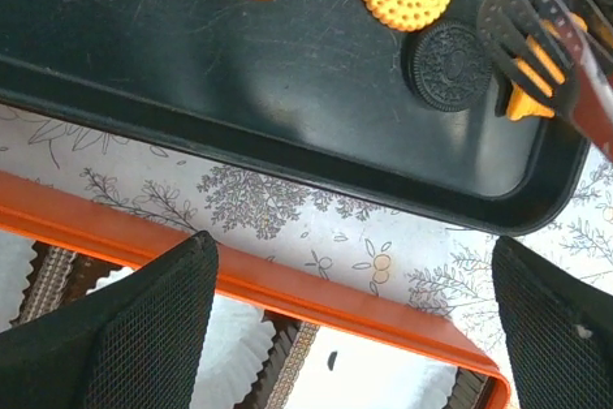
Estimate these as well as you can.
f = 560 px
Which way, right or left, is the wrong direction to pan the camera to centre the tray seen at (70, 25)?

Right

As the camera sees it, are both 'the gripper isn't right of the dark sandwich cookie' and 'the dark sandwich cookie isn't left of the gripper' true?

Yes

